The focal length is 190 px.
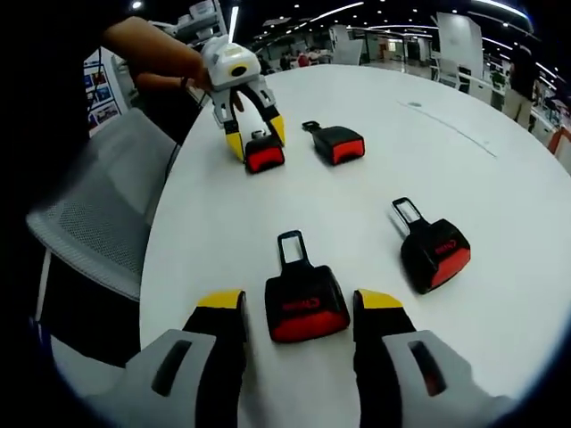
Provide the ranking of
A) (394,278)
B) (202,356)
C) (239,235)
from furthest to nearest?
(239,235)
(394,278)
(202,356)

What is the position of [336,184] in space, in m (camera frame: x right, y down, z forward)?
(0.052, -0.030, 0.214)

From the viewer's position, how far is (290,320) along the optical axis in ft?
0.310

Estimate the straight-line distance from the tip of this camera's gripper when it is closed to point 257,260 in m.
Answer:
0.055

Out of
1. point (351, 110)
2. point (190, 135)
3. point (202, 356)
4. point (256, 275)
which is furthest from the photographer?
point (190, 135)

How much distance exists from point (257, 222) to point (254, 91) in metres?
0.208

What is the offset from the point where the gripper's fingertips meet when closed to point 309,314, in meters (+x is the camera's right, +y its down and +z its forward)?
(0.006, -0.003, -0.031)

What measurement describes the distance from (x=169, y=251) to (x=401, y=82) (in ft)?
3.216

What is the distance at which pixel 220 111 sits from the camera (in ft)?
0.805

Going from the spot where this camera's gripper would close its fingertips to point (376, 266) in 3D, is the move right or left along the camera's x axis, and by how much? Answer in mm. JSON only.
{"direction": "right", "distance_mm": 65}

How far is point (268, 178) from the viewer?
0.245 meters

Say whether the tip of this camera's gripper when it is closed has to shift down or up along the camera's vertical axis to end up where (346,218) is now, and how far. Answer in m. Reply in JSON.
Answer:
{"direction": "up", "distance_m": 0.054}

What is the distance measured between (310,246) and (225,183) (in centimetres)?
16.4

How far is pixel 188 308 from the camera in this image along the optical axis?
13.8 centimetres

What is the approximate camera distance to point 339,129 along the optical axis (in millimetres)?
246

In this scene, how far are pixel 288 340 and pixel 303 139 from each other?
291 millimetres

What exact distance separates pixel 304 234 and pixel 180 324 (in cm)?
14.8

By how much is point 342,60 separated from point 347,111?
144.7 centimetres

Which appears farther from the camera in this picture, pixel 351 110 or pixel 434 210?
pixel 351 110

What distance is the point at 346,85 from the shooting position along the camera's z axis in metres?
0.579

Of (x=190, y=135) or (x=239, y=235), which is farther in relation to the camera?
(x=190, y=135)

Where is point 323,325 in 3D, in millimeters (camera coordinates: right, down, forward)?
(18, 65, 92)

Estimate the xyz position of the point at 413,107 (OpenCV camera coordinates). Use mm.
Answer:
(321, -272, 367)

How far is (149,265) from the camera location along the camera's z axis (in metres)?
0.180

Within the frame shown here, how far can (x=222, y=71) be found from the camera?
18.9cm

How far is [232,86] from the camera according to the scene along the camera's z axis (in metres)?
0.235

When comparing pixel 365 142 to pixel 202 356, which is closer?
pixel 202 356
